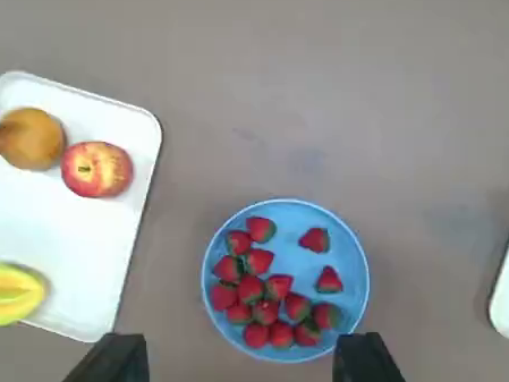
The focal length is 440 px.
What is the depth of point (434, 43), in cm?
50.0
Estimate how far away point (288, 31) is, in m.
0.511
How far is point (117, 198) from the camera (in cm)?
54.7
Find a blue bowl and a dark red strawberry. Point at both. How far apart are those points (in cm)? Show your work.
Blue bowl: pixel (293, 214), depth ≈ 52.7 cm
Dark red strawberry: pixel (328, 282), depth ≈ 50.8 cm
Gap in the image plane ≈ 8.8 cm
Depth gap = 52.7 - 50.8 = 1.9 cm
Total distance = √(gap in the image plane² + depth gap²) = √(8.8² + 1.9²) = 9.0 cm
